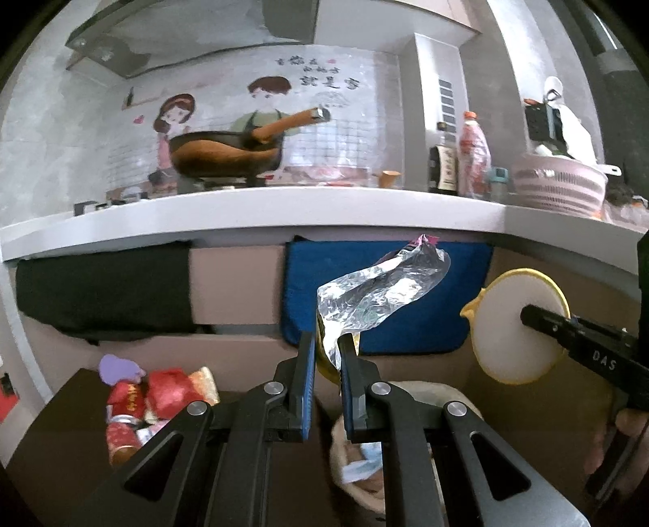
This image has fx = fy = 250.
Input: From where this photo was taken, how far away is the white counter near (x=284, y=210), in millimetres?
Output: About 324 mm.
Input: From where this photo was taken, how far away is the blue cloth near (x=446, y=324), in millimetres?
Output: About 428 mm.
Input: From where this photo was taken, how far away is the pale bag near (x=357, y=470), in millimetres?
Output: About 231 mm.
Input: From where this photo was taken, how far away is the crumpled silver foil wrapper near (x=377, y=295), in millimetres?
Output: About 123 mm.
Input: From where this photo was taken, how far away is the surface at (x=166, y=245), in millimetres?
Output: About 344 mm.
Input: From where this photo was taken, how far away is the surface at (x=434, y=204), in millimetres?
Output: About 344 mm.
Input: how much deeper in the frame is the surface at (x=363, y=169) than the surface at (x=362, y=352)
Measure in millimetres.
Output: It's 463 mm farther away.
